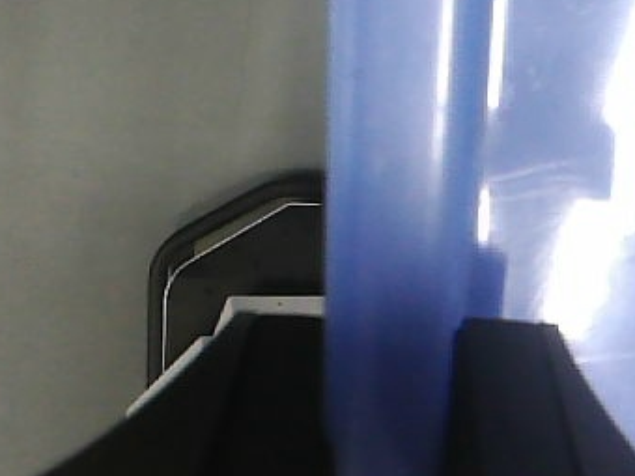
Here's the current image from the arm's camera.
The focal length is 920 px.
Of pixel <574, 249> and pixel <264, 140>, which one is farther from the camera? -> Pixel <264, 140>.
Tell which is farther away: pixel <581, 284> or pixel <335, 172>. -> Pixel <581, 284>.
Compare the depth of pixel <441, 271> and pixel <271, 12>; which is closer to the camera? -> Pixel <441, 271>.
the depth at pixel <322, 391>, in cm? Round it. -> 10 cm.
